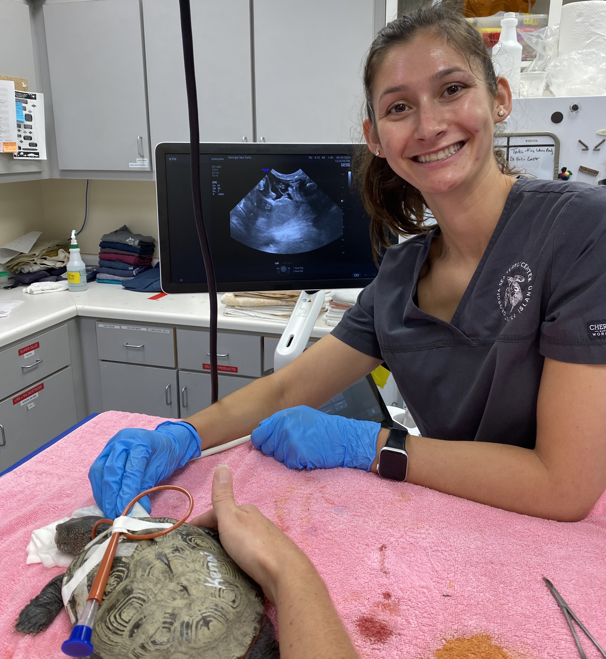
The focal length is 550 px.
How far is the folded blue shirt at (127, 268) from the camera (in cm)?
297.1
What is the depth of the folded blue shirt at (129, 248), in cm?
301.0
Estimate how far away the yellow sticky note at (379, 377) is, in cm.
165.7
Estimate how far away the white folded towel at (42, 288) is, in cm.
276.4
